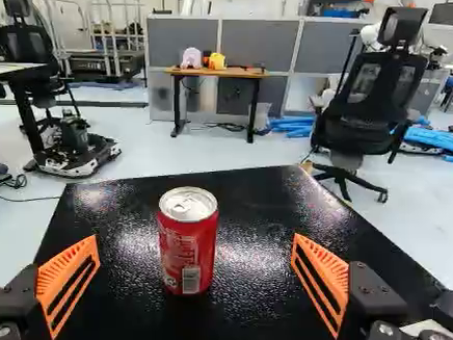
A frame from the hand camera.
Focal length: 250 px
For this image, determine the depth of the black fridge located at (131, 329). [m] 0.237 meters
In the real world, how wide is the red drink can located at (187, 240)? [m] 0.055 meters
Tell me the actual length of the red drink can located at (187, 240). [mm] 114 millimeters
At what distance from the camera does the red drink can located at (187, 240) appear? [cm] 22.0 centimeters
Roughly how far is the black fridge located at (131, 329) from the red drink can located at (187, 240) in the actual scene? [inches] 4.1 inches
